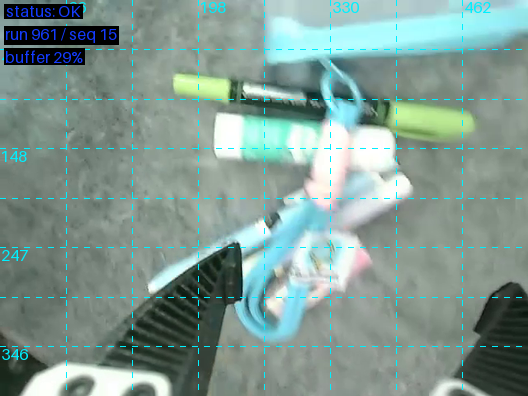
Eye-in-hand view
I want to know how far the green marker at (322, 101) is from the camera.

18 centimeters

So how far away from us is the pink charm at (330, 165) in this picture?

17 centimeters

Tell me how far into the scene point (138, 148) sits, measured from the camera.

19 centimeters

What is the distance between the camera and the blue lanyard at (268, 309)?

21 centimeters

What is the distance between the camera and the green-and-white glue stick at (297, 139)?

17 centimeters

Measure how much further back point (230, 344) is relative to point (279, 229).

4 centimeters

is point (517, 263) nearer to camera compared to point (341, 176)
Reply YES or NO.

NO

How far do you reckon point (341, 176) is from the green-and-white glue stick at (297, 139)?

3 centimeters

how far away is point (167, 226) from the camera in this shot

20 centimeters

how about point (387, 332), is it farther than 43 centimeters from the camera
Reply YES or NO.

NO

